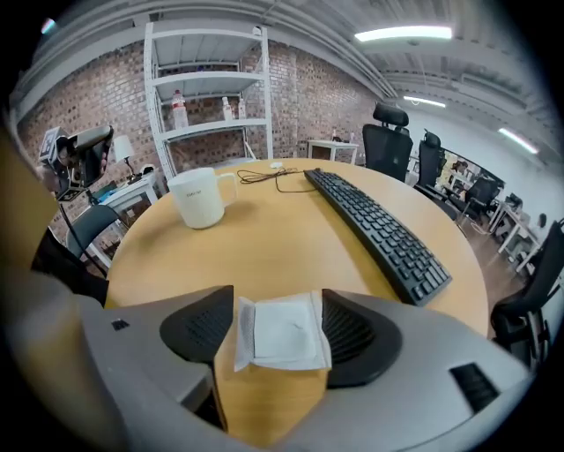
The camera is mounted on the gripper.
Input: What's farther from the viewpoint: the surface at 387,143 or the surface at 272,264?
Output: The surface at 387,143
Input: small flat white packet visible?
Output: Yes
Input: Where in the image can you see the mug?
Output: 198,197
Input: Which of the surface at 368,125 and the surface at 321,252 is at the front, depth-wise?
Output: The surface at 321,252
